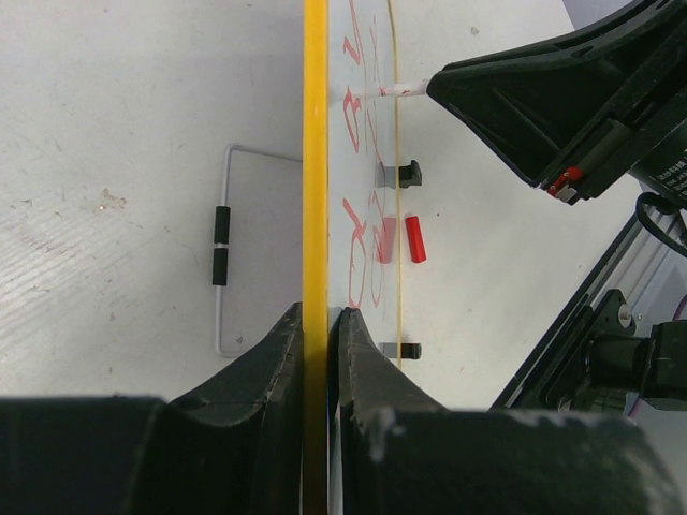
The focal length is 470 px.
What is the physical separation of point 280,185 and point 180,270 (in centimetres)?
10.0

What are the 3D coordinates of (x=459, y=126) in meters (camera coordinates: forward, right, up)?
(0.470, 0.117, 0.132)

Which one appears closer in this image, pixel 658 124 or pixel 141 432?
pixel 141 432

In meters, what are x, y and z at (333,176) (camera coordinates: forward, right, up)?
(0.130, -0.003, 0.023)

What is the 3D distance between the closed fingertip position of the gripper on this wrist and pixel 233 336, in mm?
200

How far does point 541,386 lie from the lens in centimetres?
49.9

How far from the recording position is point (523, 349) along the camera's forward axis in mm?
497

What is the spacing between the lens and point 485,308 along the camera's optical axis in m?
0.470

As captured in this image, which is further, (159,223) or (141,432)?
(159,223)

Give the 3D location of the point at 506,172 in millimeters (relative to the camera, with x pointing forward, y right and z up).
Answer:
(502, 175, 92)

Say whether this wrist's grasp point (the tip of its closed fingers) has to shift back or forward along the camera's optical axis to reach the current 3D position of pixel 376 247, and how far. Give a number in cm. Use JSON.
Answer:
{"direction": "forward", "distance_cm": 7.6}

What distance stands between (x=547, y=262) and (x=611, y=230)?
14.6cm

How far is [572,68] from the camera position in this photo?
8.32 inches

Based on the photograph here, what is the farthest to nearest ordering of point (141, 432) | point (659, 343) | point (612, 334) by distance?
point (612, 334), point (659, 343), point (141, 432)

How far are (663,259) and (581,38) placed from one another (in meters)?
0.577

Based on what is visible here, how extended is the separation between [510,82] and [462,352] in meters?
0.284

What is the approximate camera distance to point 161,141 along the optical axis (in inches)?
12.42

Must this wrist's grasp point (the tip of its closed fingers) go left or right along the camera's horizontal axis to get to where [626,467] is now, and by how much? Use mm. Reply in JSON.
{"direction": "right", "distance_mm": 26}

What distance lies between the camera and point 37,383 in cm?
26.8

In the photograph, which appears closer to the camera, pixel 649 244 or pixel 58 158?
pixel 58 158

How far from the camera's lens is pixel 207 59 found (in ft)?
1.103

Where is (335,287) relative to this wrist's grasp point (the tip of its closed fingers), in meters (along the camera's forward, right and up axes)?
(-0.022, 0.004, 0.011)

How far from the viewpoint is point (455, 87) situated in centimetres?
24.9

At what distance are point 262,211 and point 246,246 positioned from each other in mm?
29

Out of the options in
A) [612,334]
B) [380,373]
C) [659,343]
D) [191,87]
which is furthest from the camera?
[612,334]

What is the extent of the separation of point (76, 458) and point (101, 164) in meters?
0.306

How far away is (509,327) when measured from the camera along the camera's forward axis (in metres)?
0.488
